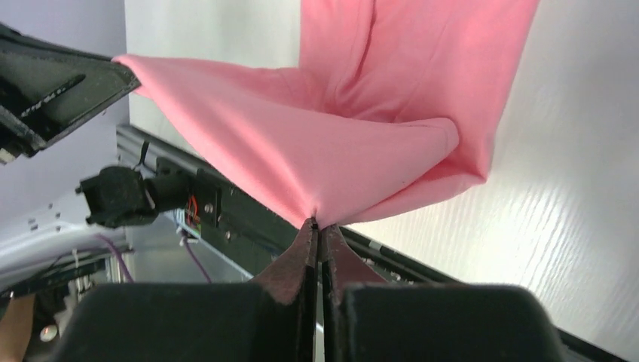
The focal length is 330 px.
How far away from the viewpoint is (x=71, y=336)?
3.1 centimetres

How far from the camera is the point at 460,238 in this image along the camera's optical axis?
287mm

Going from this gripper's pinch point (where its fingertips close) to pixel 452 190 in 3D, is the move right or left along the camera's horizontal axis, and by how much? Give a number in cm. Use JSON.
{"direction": "right", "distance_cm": 10.3}

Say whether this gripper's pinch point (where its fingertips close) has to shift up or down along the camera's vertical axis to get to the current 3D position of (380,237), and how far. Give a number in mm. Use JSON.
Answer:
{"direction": "down", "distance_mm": 37}

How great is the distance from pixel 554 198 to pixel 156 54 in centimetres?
61.7

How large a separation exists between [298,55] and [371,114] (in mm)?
123

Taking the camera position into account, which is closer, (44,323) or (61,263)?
(61,263)

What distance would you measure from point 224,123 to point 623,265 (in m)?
0.275

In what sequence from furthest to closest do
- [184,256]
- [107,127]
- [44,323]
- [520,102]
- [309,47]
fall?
[44,323] → [107,127] → [184,256] → [309,47] → [520,102]

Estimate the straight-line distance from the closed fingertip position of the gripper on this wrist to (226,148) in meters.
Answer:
0.062

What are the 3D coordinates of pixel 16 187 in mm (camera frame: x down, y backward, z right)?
(5, -634, -603)

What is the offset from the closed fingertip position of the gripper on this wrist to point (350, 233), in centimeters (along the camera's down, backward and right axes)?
(3.6, -21.8, 3.2)

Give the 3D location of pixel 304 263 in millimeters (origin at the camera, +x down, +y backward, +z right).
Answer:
(22, -90, -5)

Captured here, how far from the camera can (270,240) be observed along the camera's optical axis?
17.87 inches

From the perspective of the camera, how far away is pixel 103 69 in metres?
0.222

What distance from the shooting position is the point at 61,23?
0.605 metres

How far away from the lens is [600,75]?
210mm

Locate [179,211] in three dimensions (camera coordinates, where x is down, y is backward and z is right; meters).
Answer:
(0.050, -0.605, -0.266)

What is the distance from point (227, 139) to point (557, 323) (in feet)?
0.916

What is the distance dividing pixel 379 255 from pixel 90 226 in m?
0.401

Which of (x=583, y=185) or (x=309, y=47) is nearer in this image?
(x=583, y=185)

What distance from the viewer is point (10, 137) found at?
8.54 inches

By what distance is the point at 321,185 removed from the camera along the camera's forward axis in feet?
0.475

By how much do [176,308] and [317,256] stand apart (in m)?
0.073

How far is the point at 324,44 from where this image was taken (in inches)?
13.26

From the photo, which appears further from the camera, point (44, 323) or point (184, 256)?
point (44, 323)

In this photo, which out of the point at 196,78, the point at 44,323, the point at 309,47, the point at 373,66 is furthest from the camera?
the point at 44,323
